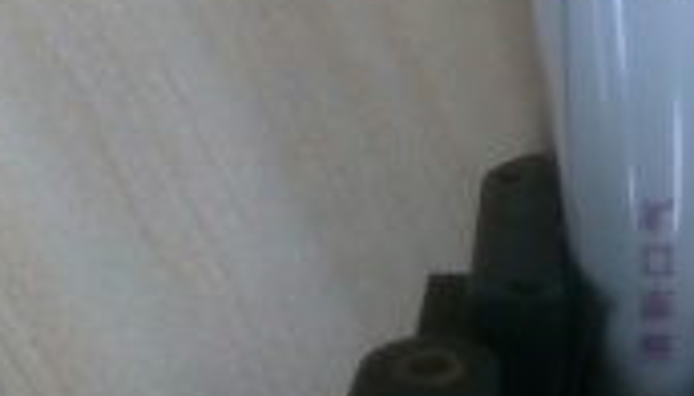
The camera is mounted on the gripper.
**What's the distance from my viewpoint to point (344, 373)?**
0.121 m

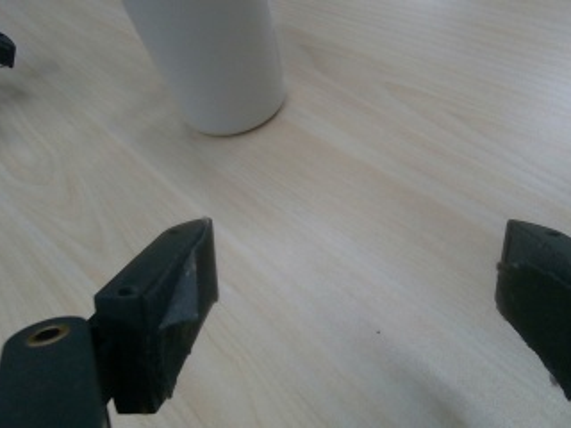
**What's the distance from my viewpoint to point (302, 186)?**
0.208 m

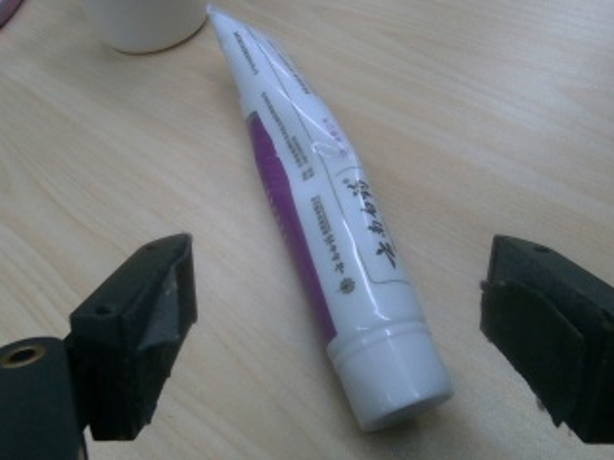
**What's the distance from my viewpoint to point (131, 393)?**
0.065 m

